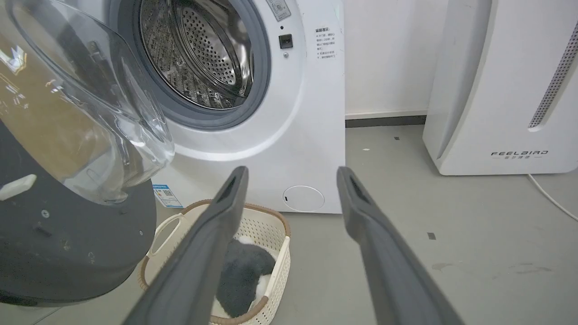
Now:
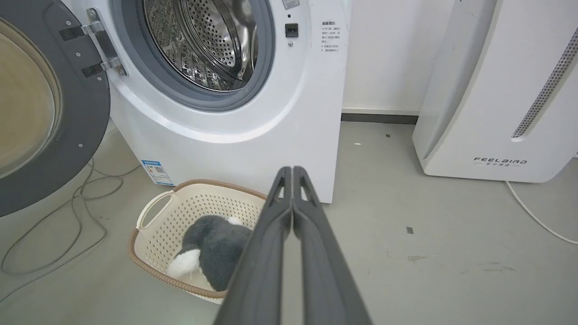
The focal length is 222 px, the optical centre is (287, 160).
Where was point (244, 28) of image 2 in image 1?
[241, 46]
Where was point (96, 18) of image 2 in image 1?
[97, 49]
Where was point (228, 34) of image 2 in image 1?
[227, 54]
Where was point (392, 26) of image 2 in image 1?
[388, 29]
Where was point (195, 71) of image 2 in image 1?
[197, 92]
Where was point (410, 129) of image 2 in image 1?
[419, 129]
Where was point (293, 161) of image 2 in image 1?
[301, 173]
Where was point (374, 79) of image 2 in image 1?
[376, 82]
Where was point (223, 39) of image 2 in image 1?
[222, 59]
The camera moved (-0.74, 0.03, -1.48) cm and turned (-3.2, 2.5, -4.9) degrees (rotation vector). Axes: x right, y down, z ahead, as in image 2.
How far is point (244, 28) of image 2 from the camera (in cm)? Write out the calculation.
Match in image 1: (241, 46)
Lens distortion: small
Without the rotation = (241, 46) rotated by (3.2, -2.5, 4.9) degrees = (240, 25)
Disparity in x = 240 - 244 = -4 px, too small to triangulate
Estimated depth ≈ 73.6 cm
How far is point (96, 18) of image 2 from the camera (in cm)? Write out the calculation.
Match in image 1: (97, 49)
Lens distortion: too large to triangulate
Estimated depth ≈ 43.6 cm
